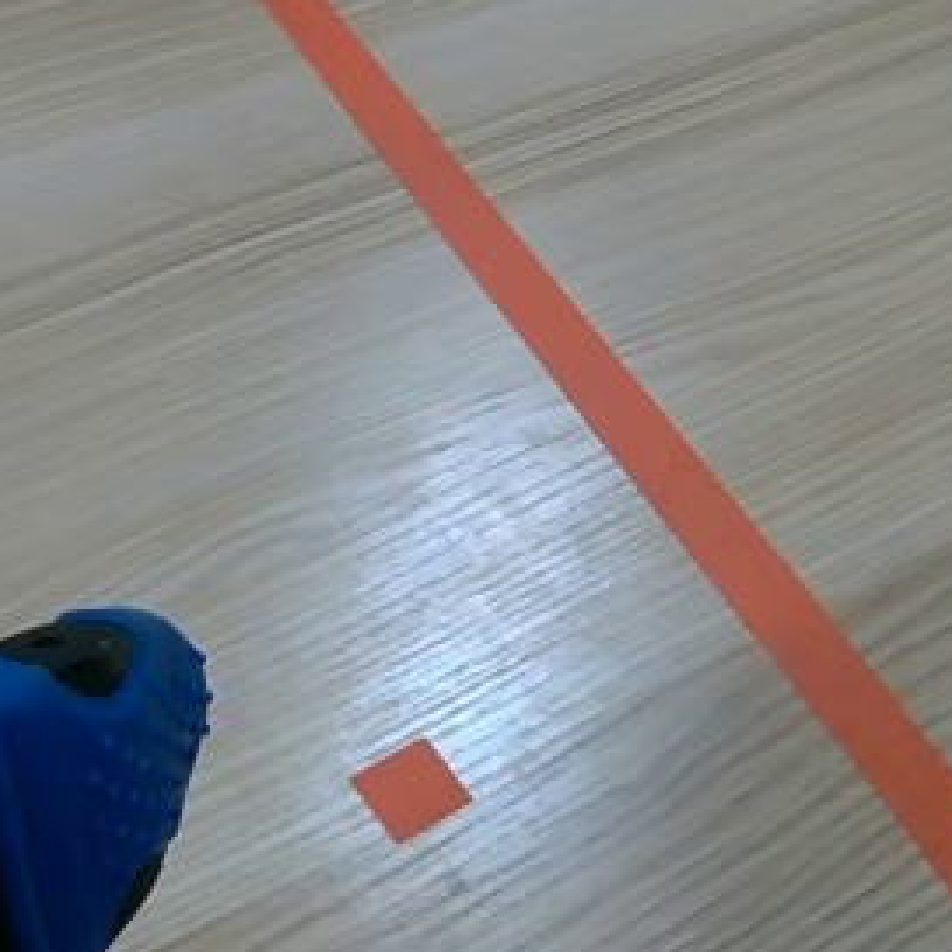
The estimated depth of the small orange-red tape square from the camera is 308 mm.
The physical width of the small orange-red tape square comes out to 20 mm.
